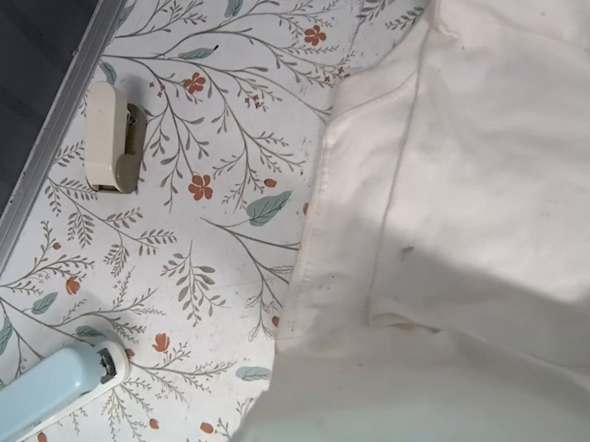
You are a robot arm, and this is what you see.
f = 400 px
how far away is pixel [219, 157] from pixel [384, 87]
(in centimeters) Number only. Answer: 11.5
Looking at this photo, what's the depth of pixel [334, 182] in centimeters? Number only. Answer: 27.2
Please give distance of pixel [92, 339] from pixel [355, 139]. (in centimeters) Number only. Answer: 22.0
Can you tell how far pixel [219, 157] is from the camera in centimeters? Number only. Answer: 28.8
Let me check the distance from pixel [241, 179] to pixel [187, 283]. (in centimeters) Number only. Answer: 7.7
